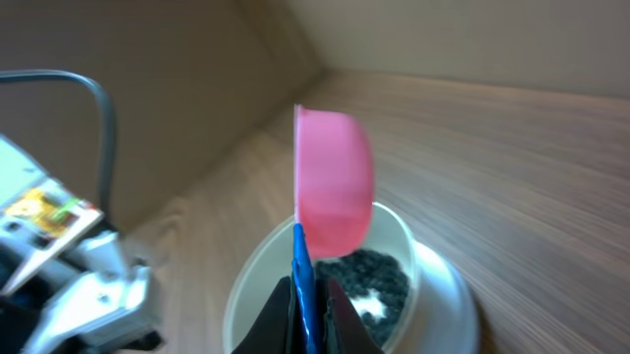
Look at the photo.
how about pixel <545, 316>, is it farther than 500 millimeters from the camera no
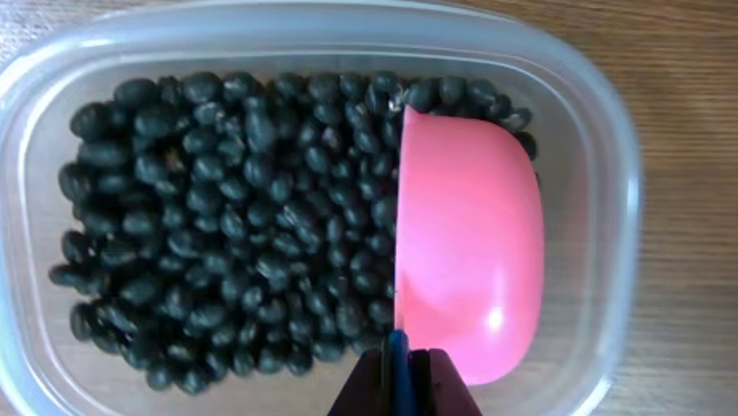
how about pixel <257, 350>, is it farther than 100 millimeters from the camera yes
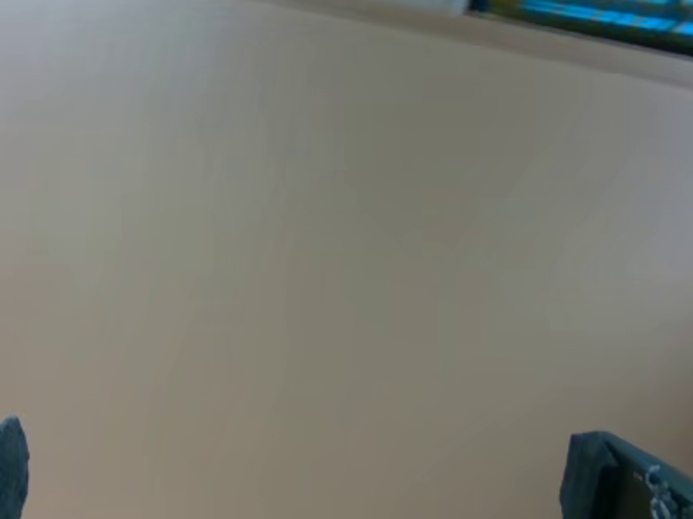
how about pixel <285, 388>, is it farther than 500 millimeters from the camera yes
